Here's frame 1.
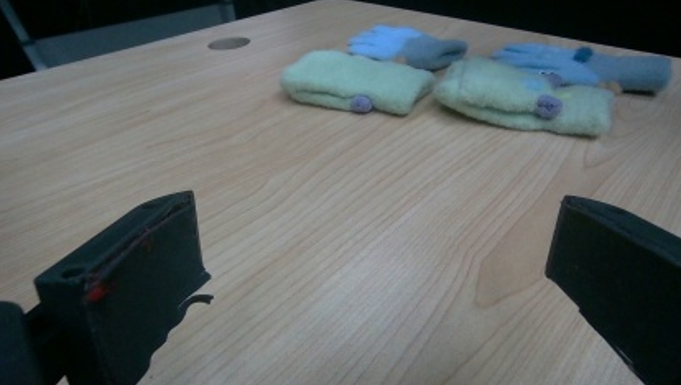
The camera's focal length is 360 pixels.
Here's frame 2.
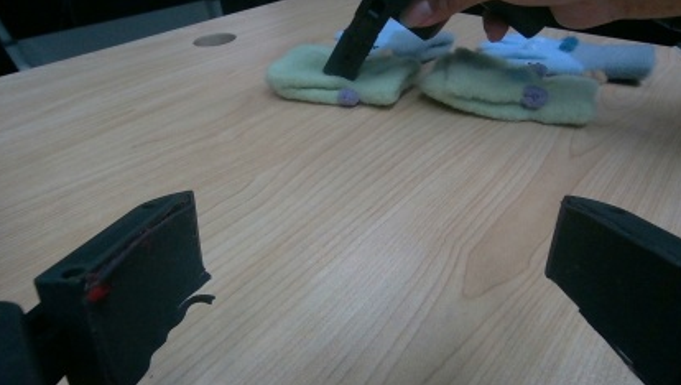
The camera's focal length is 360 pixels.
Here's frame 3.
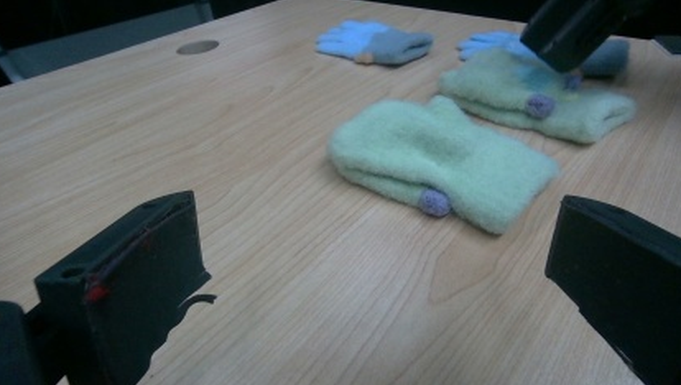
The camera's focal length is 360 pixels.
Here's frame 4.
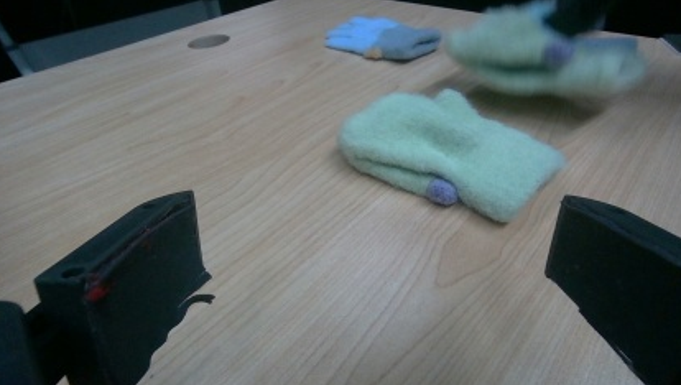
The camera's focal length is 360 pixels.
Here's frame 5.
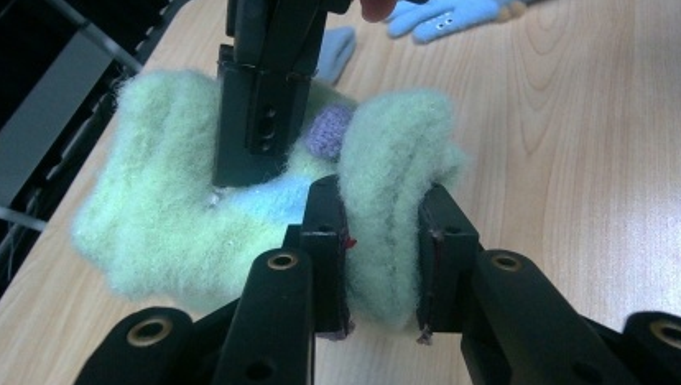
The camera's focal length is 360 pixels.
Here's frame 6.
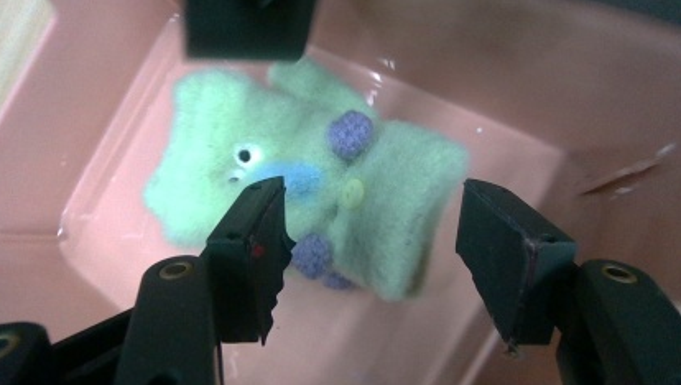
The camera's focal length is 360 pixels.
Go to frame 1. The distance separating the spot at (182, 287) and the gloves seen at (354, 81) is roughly 22.7 centimeters.
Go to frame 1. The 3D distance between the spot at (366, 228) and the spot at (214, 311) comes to 7.8 centimeters.
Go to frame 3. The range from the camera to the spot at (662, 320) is 6.3 centimeters.
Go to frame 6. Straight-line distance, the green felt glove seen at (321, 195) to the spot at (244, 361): 9.6 centimeters.
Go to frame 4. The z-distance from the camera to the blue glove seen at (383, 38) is 35.2 centimeters.
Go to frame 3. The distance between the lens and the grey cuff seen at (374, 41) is 35.3 centimeters.
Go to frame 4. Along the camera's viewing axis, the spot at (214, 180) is 21.7 centimeters out.
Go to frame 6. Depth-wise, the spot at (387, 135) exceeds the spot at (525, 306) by 5.1 centimeters.
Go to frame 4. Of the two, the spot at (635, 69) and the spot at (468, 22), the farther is the spot at (468, 22).
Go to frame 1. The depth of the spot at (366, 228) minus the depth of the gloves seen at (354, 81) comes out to -9.7 centimeters.
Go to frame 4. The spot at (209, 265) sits 16.7 centimeters from the camera.
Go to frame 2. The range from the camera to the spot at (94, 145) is 24.8 centimeters.
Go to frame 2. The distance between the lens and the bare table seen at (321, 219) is 18.1 centimeters.
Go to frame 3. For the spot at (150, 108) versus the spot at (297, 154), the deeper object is the spot at (150, 108).
